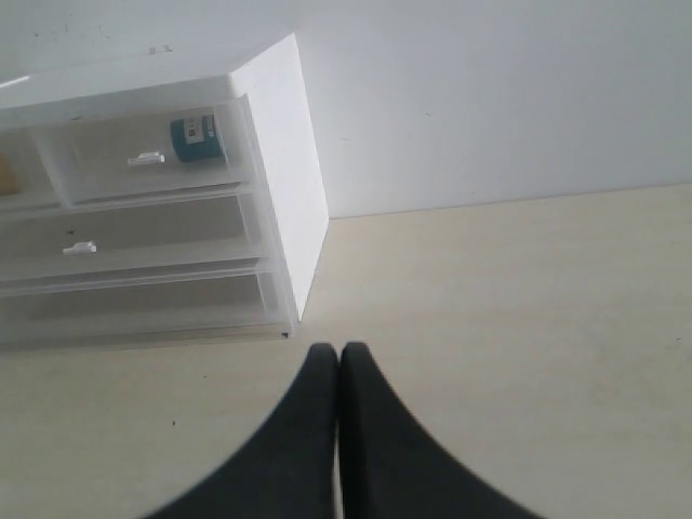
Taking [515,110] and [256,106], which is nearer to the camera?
[256,106]

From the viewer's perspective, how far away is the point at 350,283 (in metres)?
0.539

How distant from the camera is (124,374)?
47.0cm

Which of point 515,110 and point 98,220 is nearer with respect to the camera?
point 98,220

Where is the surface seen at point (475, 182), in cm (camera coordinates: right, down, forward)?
(15.7, -6.5, 64.1)

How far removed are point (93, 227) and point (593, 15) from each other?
52.0 cm

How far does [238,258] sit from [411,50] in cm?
30.0

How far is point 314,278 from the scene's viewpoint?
559mm

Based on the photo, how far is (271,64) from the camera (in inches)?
18.50

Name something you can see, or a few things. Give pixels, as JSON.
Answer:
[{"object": "bottle", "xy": [196, 140]}]

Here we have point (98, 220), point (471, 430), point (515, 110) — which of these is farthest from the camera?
point (515, 110)

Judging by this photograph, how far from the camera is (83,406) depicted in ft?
1.449

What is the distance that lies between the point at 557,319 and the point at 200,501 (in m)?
0.417

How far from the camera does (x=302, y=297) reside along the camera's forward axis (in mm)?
500

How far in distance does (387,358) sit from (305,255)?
147 mm

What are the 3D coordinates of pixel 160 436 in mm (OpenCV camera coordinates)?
(-135, 146, 393)

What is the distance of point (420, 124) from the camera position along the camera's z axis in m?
0.614

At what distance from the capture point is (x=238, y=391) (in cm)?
42.1
